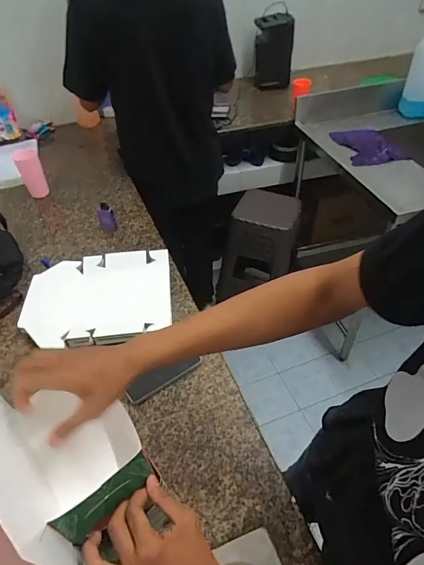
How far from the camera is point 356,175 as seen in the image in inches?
52.51

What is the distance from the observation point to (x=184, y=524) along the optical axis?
38.4 centimetres

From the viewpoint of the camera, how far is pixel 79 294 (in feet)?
3.02

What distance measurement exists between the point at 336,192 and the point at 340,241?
1.056 ft

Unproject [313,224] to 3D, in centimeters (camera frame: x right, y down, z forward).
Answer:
(54.8, -31.1, 207.6)

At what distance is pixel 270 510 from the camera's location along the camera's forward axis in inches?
22.63

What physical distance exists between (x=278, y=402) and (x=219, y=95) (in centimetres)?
137.4

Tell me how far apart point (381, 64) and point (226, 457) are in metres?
2.18

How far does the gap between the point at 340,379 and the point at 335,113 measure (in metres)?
1.13

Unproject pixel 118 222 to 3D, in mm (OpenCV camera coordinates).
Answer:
(-298, -187, 1178)

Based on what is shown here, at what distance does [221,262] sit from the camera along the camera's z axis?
2145 mm

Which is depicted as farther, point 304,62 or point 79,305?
point 304,62

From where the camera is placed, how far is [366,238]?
2234mm

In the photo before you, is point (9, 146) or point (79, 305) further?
point (9, 146)

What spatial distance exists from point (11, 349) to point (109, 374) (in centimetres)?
52.2

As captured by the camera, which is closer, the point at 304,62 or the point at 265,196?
the point at 265,196

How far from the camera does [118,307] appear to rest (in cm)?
88.3

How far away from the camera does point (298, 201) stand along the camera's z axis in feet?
5.48

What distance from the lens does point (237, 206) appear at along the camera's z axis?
1568 millimetres

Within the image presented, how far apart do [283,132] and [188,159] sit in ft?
1.39

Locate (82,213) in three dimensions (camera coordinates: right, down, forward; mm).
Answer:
(-427, -223, 1213)

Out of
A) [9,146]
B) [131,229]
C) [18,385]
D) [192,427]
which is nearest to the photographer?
[18,385]

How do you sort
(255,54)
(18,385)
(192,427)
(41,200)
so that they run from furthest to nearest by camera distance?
(255,54) > (41,200) > (192,427) > (18,385)
